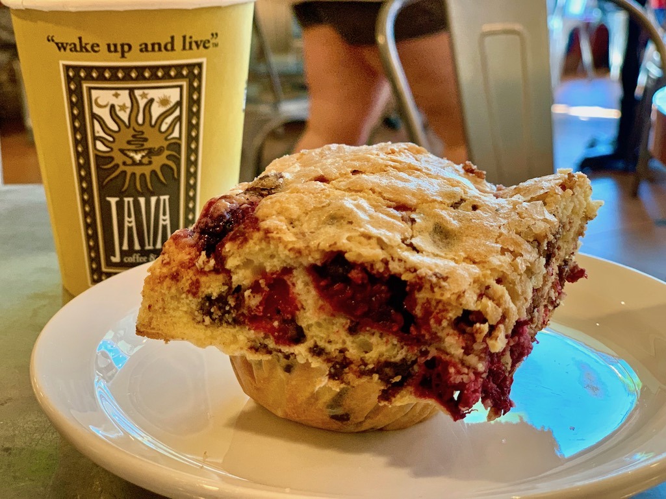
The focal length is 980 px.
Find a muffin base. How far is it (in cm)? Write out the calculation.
Location: (321, 398)
Edge pixels: (236, 376), (431, 416)
Size in the image = sqrt((431 - 236)**2 + (416 - 376)**2) = 199 px
Real size ~ 5.6 cm
Distance = focal length * real size / size in the image = 980 * 5.6 / 199 = 27.6 cm
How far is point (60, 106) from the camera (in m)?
0.327
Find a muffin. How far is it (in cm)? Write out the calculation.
Location: (373, 283)
Edge pixels: (143, 304), (576, 263)
Size in the image = sqrt((576 - 143)**2 + (304 - 263)**2) = 435 px
Real size ~ 11.9 cm
Distance = focal length * real size / size in the image = 980 * 11.9 / 435 = 26.8 cm
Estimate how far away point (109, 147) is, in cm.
33.2
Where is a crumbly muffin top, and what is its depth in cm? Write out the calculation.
Location: (407, 219)
Edge pixels: (211, 206), (590, 216)
Size in the image = sqrt((590 - 211)**2 + (216 - 206)**2) = 379 px
Real size ~ 10.5 cm
Distance = focal length * real size / size in the image = 980 * 10.5 / 379 = 27.2 cm
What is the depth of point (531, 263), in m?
0.267
